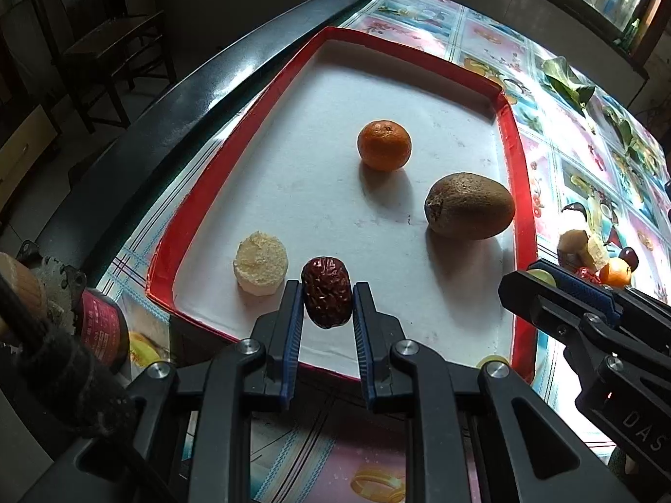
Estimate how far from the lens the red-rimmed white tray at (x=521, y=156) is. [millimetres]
201 millimetres.
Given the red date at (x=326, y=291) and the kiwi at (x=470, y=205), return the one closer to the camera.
The red date.
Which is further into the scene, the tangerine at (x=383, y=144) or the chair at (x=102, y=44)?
The chair.
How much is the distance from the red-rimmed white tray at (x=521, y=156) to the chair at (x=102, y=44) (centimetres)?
130.9 centimetres.
